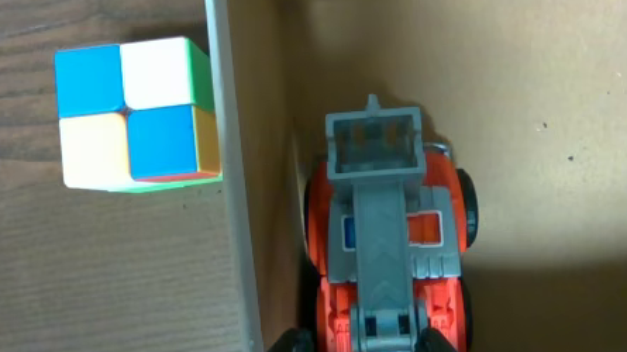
<question>Say whether the spot at pixel (592, 168) is located less than 10 centimetres from the camera that shot this.</question>
<answer>no</answer>
<question>How far is it from the spot at pixel (524, 231) over to the spot at pixel (626, 214)? A rough figure will do. Write numbers in words.</question>
<answer>five centimetres</answer>
<question>the depth at the spot at pixel (626, 214)? A rough figure will do. Write numbers in words.</question>
<answer>nineteen centimetres</answer>
<question>From where this photo was taken, how far away is the spot at pixel (524, 231)? A rough figure will do. Write numbers in words.</question>
<answer>twenty centimetres</answer>
<question>Check which of the spot at pixel (434, 338) and the spot at pixel (61, 230) is farther from the camera.</question>
<answer>the spot at pixel (61, 230)</answer>
<question>Compute the depth of the spot at pixel (41, 344) in camera coordinates. A rough figure will do. Write numbers in words.</question>
<answer>twenty-two centimetres</answer>
